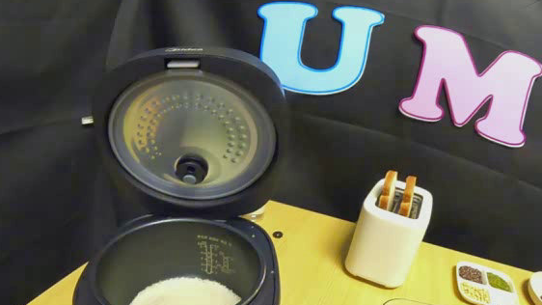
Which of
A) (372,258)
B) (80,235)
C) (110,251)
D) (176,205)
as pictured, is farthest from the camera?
(80,235)

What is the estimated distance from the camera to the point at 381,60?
717 millimetres

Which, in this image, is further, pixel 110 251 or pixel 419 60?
pixel 419 60

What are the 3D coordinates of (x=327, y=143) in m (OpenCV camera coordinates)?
(0.144, -0.030, 0.795)

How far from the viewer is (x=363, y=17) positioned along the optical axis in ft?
2.332

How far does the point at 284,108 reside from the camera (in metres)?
0.325

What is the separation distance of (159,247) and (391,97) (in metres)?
0.639

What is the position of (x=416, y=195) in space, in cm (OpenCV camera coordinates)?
(29.4, 8.7, 57.3)

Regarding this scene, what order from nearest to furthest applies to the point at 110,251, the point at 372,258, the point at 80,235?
the point at 110,251 < the point at 372,258 < the point at 80,235

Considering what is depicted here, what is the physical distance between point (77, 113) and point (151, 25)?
0.399 metres

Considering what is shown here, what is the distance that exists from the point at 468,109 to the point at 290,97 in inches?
17.89

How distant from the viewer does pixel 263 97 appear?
1.035 ft

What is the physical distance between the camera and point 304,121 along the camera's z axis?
31.71 inches

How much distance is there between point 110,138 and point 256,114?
0.186 metres

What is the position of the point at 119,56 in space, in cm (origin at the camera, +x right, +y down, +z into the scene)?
(-51.6, -41.0, 93.1)

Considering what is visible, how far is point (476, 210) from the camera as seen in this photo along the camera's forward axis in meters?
0.675

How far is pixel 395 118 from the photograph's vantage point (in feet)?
2.388

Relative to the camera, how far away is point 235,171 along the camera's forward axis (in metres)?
0.396

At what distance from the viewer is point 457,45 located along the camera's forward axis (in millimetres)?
637

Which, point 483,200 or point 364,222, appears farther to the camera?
point 483,200

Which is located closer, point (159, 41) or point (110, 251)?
point (110, 251)

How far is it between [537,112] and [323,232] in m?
0.681

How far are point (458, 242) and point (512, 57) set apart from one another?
60.6 cm
